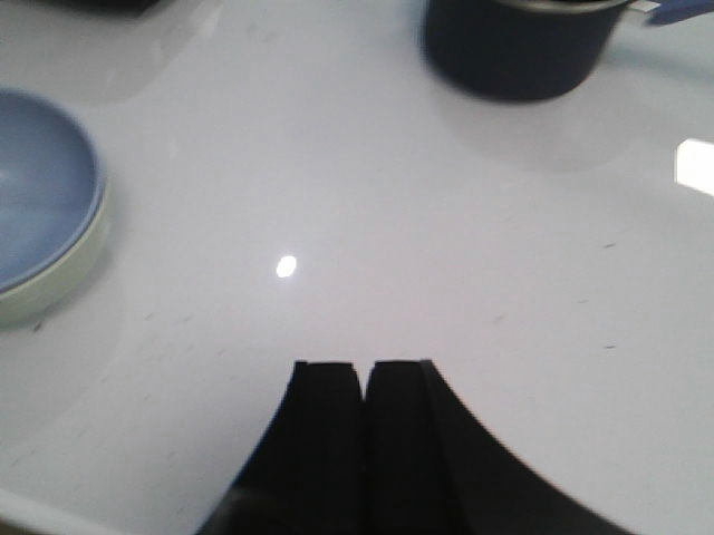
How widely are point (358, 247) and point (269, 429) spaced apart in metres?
0.291

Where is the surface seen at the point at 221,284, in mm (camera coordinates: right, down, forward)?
(-85, 20, 356)

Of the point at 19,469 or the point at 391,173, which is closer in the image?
the point at 19,469

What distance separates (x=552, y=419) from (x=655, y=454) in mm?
57

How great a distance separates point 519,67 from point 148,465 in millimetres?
382

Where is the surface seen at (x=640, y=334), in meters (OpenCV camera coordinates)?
(0.183, 0.051, 0.352)

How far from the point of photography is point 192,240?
375 mm

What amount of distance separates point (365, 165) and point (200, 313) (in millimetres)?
168

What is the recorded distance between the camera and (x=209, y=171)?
1.349ft

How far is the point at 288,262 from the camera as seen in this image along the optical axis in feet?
1.208

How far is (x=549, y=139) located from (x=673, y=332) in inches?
6.97

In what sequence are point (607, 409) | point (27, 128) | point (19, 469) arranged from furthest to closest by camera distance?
point (27, 128)
point (607, 409)
point (19, 469)

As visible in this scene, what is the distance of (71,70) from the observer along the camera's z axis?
1.525 ft

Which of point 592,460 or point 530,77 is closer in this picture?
point 592,460

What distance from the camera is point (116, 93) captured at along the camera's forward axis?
45.3 centimetres

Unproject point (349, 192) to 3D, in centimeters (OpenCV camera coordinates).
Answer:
(-0.3, -4.6, 40.6)

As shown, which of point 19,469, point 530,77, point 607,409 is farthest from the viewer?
point 530,77

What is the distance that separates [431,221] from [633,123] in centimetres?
21.1

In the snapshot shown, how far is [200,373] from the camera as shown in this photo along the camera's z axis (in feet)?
1.054

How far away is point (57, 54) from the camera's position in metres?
0.475

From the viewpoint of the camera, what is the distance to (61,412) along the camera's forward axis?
0.999ft

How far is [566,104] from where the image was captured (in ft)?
1.553

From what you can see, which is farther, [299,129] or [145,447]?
[299,129]
